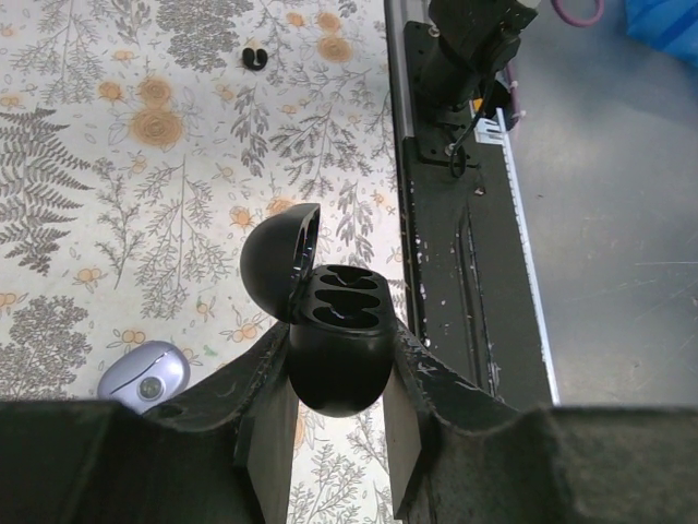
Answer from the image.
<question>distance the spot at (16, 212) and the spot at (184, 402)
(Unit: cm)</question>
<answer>38.1 centimetres</answer>
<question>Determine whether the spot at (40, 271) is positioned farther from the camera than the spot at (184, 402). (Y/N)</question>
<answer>Y</answer>
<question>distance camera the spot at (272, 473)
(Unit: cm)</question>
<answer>8.4 centimetres</answer>
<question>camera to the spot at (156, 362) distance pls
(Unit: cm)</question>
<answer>33.0 centimetres</answer>
